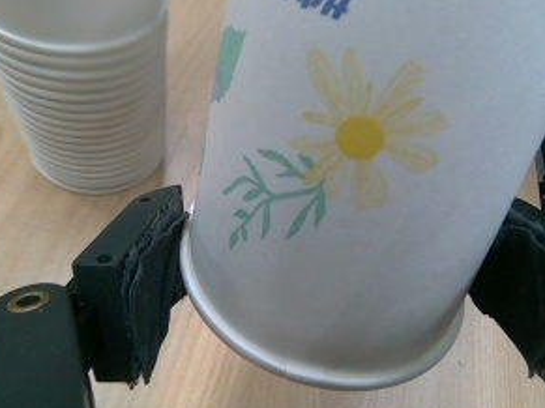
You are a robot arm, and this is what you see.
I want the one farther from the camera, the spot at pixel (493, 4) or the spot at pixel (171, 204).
The spot at pixel (171, 204)
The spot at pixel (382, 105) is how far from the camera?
5 cm
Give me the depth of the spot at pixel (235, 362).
19 cm
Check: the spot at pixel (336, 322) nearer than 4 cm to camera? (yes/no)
No
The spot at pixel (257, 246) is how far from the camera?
7 cm
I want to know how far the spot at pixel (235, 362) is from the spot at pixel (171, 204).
13 cm
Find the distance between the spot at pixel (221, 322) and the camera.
8 cm
